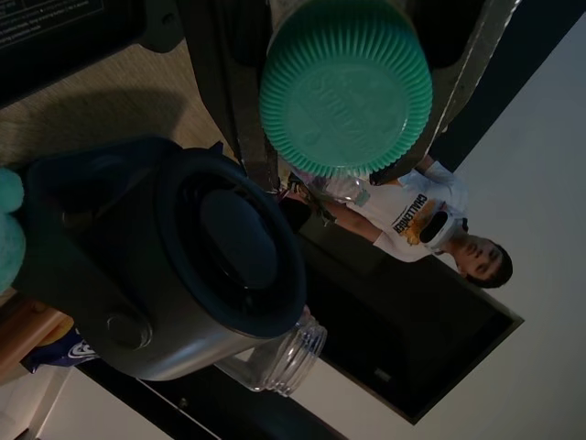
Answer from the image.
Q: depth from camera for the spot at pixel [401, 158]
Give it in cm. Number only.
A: 8.5
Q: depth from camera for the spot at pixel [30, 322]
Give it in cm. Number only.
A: 26.7
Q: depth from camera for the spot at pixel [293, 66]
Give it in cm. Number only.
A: 6.1
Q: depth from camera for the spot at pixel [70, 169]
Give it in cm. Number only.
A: 22.0
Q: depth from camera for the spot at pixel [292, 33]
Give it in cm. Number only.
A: 6.1
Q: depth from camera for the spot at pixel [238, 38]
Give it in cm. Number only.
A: 6.2
